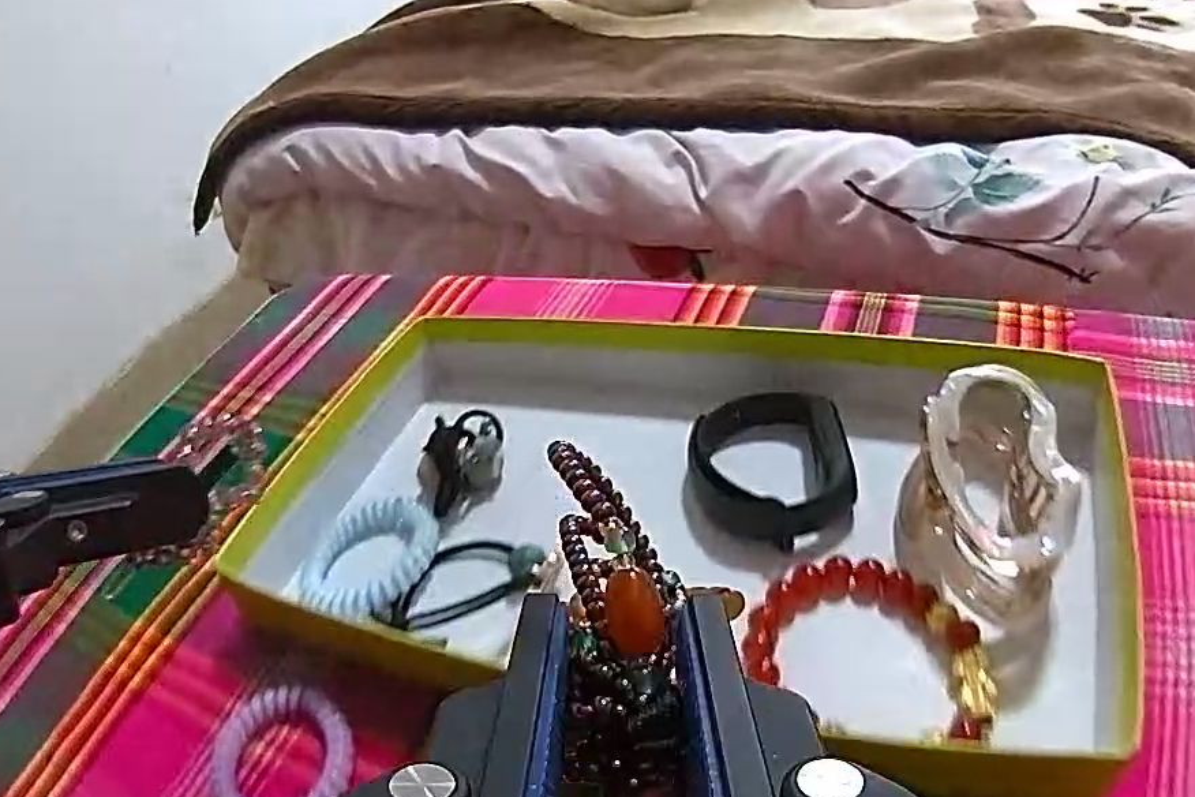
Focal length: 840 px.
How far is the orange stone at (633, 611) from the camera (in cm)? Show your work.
Actual size ≈ 1.2 cm
Opposite edges: (631, 567), (636, 655)
Size in the image = sqrt((636 - 631)^2 + (655 - 567)^2) = 88 px
Depth = focal length * actual size / size in the image = 840 * 1.2 / 88 = 11.5 cm
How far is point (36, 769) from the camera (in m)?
0.238
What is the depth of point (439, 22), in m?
0.879
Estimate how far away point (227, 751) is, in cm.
23.1
